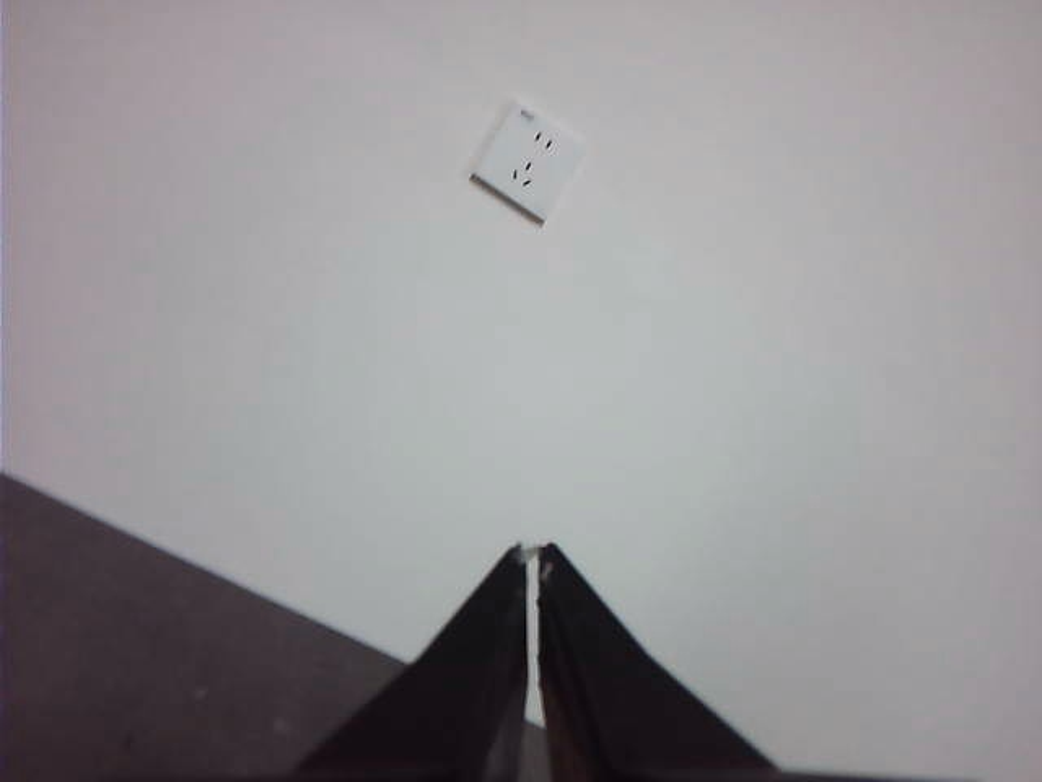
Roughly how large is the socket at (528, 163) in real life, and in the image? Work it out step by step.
True span ≈ 9.0 cm
Opposite edges: (485, 137), (565, 185)
Apparent span = √((565 − 485)² + (185 − 137)²) = 93 px
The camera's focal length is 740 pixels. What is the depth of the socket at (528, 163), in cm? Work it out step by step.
Depth = focal length × true span ÷ apparent span = 740 × 9.0 ÷ 93 = 71.6 cm
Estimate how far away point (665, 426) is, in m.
0.794
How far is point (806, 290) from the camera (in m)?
0.792
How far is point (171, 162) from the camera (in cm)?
68.1
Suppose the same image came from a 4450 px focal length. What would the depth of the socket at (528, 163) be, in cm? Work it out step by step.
Depth = focal length × true span ÷ apparent span = 4450 × 9.0 ÷ 93 = 430.6 cm
